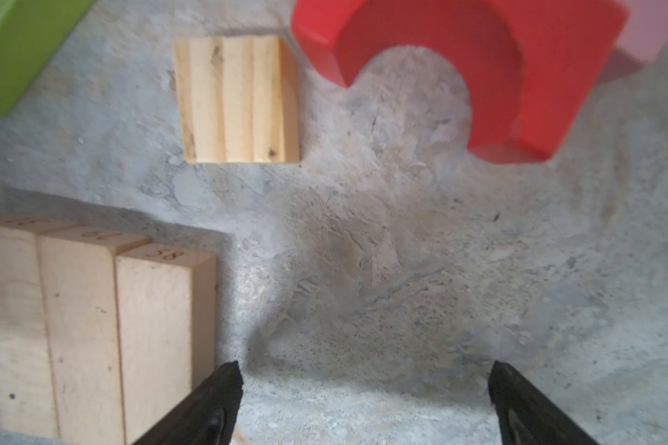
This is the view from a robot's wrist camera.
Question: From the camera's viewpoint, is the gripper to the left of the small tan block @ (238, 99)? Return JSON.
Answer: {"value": false}

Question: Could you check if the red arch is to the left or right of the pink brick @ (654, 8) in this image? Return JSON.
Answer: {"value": "left"}

